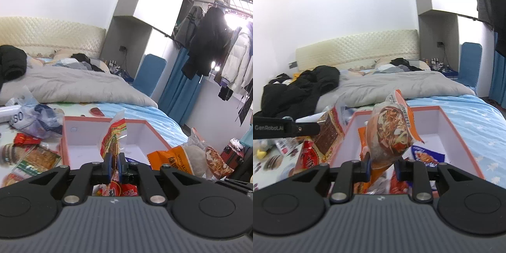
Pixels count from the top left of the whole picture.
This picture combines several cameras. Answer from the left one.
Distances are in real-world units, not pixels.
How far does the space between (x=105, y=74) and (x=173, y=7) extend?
5.142 feet

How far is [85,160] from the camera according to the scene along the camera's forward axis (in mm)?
443

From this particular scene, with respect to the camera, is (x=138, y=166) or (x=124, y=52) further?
(x=124, y=52)

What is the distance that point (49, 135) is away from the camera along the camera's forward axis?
44.0 cm

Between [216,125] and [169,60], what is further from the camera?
[169,60]

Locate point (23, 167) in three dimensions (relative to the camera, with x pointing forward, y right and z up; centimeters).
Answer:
(31.1, -27.4, -11.6)

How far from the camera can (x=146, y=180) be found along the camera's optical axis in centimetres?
7.9

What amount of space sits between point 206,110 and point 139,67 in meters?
1.237

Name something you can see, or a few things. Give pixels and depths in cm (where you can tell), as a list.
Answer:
- orange-rimmed white box [84,136]: 47.7 cm
- orange packet [172,158]
- grey duvet [76,85]: 76.2 cm
- plastic bag [37,120]: 41.2 cm

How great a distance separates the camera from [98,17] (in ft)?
5.205

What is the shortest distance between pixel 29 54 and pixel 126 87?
135.5 centimetres

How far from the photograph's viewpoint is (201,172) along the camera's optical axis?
6.34 inches

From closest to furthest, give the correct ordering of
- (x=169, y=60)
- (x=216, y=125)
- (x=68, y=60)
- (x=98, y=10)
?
(x=68, y=60)
(x=98, y=10)
(x=216, y=125)
(x=169, y=60)

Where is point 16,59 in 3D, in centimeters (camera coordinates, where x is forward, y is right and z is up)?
(52.5, -55.8, 34.1)

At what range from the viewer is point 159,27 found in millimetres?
1610

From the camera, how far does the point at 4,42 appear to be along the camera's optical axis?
103.5 centimetres

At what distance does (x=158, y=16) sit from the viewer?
1492 mm

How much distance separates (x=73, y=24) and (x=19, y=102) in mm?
1542
